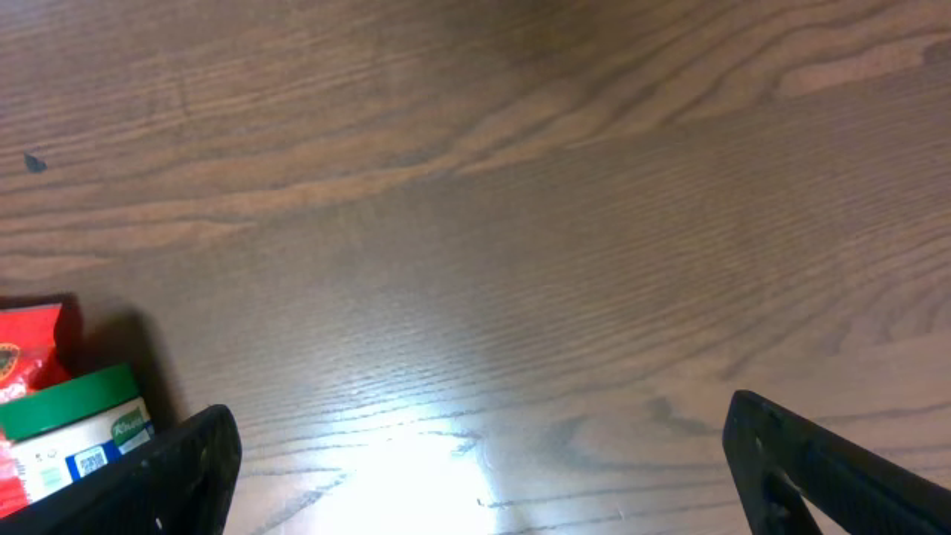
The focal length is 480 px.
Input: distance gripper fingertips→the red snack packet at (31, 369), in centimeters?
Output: 35.2 cm
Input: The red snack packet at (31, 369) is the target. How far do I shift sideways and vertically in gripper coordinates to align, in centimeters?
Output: left 28.2 cm and down 11.6 cm
